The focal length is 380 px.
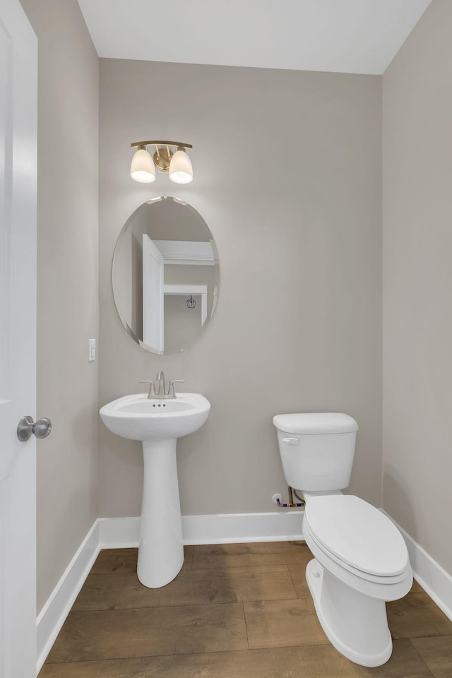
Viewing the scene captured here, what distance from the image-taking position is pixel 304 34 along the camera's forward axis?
71.6 inches

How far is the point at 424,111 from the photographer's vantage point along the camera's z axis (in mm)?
1715

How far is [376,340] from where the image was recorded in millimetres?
2107

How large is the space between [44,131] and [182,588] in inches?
75.6

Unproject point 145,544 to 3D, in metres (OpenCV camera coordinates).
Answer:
(-0.37, 0.94, 1.72)

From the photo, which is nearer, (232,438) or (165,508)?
(165,508)

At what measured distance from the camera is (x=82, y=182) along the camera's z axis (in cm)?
173

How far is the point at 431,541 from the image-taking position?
1.65m

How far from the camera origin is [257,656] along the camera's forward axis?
132cm

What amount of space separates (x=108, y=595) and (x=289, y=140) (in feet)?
7.87

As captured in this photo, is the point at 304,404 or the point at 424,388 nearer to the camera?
the point at 424,388

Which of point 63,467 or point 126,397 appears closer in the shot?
point 63,467

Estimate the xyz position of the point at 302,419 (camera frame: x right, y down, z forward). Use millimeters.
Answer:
(386, 407, 1893)

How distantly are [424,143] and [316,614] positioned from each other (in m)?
2.08

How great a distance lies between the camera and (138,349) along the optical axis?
6.60 ft

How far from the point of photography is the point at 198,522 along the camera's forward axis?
2.03m

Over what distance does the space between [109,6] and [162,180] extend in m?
0.74

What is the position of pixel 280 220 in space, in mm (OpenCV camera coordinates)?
(299, -646, 2053)

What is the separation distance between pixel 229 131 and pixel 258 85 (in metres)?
0.30

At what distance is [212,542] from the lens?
6.63ft

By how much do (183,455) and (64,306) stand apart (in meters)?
1.02
